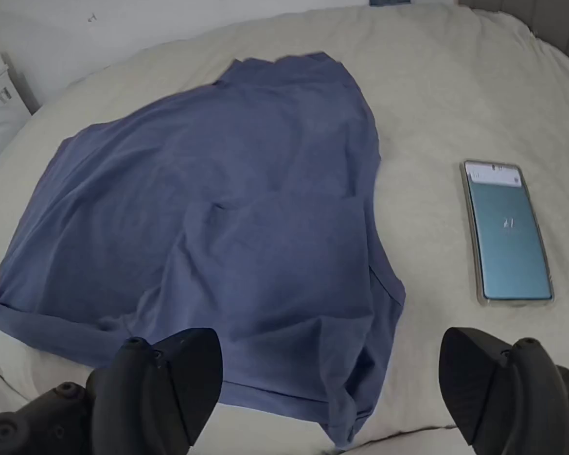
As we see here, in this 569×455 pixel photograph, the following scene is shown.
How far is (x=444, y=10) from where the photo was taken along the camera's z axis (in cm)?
58.2

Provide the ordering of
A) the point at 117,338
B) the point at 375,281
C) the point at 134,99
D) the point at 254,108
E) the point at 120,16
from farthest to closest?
the point at 120,16 > the point at 134,99 > the point at 254,108 > the point at 117,338 > the point at 375,281

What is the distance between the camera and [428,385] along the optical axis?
16.7 cm

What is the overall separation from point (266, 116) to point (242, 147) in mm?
66

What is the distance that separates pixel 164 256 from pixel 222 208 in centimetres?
8.0

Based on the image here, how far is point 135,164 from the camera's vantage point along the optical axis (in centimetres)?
37.6

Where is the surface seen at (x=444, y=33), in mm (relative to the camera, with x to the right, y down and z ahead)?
(355, -454, 458)

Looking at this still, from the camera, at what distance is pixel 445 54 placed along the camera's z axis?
1.302 feet

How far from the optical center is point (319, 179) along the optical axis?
0.284 metres

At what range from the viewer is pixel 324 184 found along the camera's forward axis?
0.278 metres

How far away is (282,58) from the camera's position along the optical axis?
414 millimetres

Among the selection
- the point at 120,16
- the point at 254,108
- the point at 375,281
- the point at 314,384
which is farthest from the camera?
the point at 120,16

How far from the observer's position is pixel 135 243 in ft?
0.958

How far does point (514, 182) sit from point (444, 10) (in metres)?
0.754

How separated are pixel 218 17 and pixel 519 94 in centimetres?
109.2

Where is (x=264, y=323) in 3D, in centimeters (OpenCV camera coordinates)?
(-1.7, 7.5, 21.0)

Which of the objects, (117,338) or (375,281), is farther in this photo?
(117,338)

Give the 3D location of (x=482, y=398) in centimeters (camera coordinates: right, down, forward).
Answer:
(6.1, 5.7, 6.2)

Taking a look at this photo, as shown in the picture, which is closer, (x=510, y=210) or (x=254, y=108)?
(x=510, y=210)

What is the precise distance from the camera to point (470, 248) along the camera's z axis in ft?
0.696

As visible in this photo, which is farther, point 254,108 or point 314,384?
point 254,108

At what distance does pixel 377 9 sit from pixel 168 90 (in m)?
0.673

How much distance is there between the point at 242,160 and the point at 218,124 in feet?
0.334
